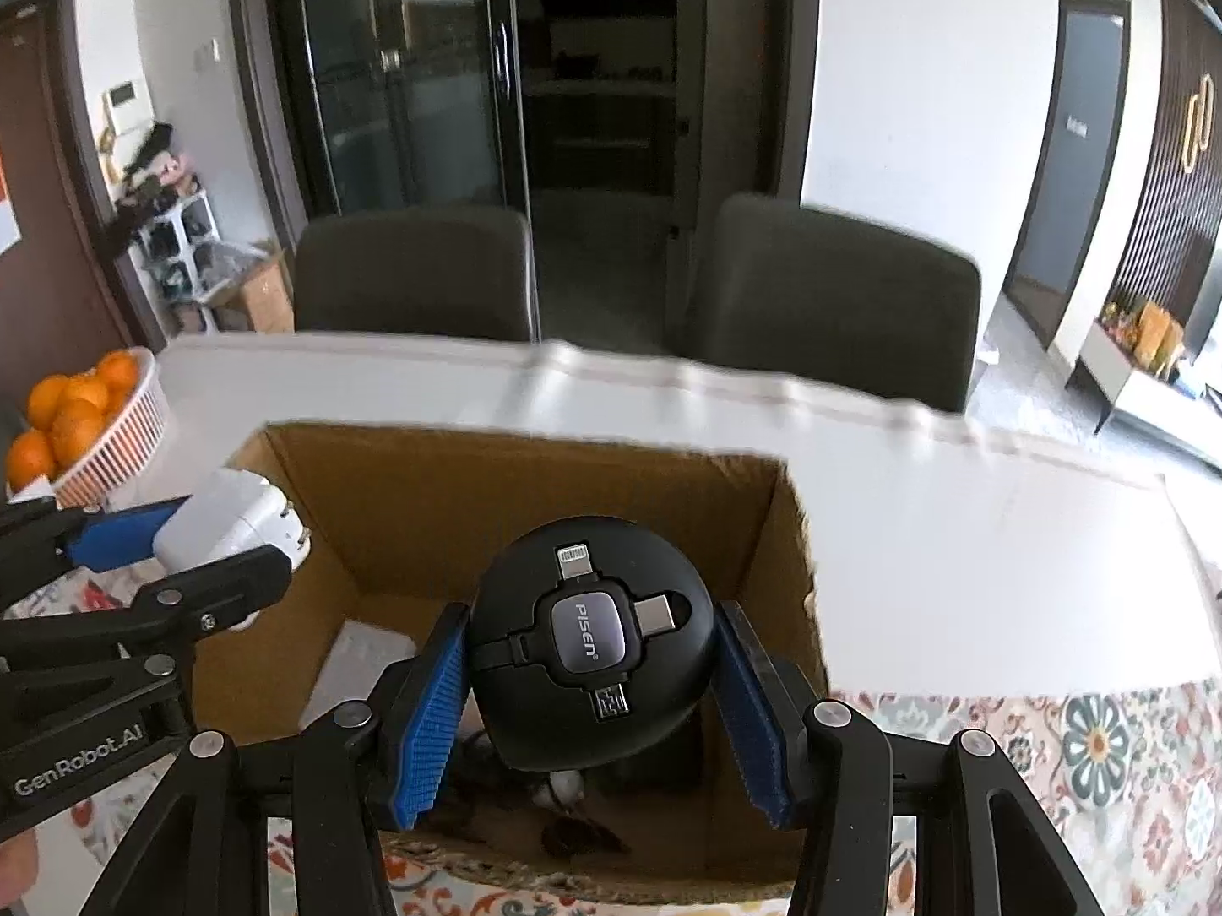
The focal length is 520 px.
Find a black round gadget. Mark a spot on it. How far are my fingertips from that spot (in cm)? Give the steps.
Where the fingertips would meet: pixel (594, 623), depth ≈ 12.9 cm
Black round gadget: pixel (589, 636), depth ≈ 9.7 cm
Forward = object depth - fingertip depth = 9.7 - 12.9 = -3.2 cm
Right of the fingertips ≈ -0.1 cm
Down from the fingertips ≈ -0.7 cm
Total distance = √(forward² + right² + down²) = √((-3.2)² + (-0.1)² + (-0.7)²) = 3.3 cm
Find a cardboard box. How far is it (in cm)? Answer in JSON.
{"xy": [411, 513], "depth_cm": 23.2}
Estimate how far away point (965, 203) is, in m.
0.873
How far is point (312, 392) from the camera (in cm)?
47.8
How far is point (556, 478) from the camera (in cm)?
20.0
